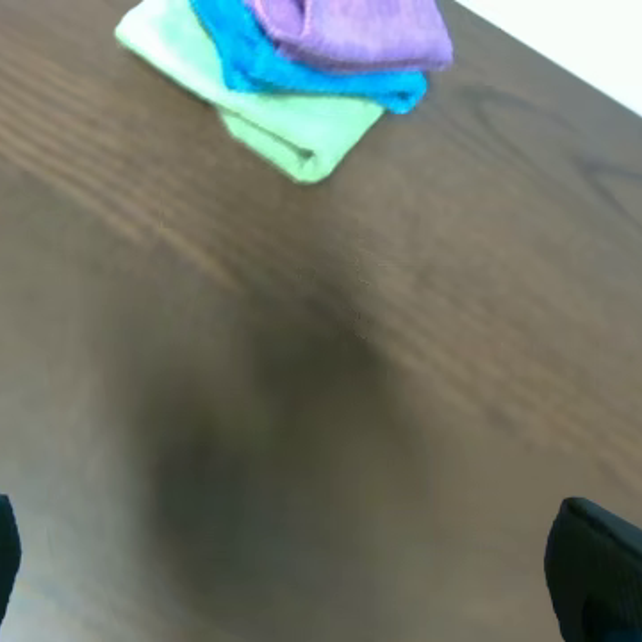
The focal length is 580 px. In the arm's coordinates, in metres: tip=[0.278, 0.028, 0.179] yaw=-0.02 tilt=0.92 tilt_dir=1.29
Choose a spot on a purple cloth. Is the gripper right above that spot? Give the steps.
Purple cloth: at (350, 36)
Going straight down, the gripper lands at: (137, 558)
Offset right in the picture ≈ 0.082 m
Offset up in the picture ≈ 0.273 m
Picture right, in the arm's axes = (cos(yaw), sin(yaw)) = (cos(-0.02), sin(-0.02)) = (1.000, -0.020)
Picture up, in the arm's axes = (-sin(yaw), cos(yaw)) = (0.020, 1.000)
Move = offset right × picture right + offset up × picture up = 0.082 × (1.000, -0.020) + 0.273 × (0.020, 1.000) = (0.087, 0.271) m
New position = tip + move = (0.278, 0.028) + (0.087, 0.271) = (0.365, 0.299) m
Distance to move = √(0.087² + 0.271²) = 0.285 m
Lined up (within 0.02 m)? 0.285 ≥ 0.02, so no
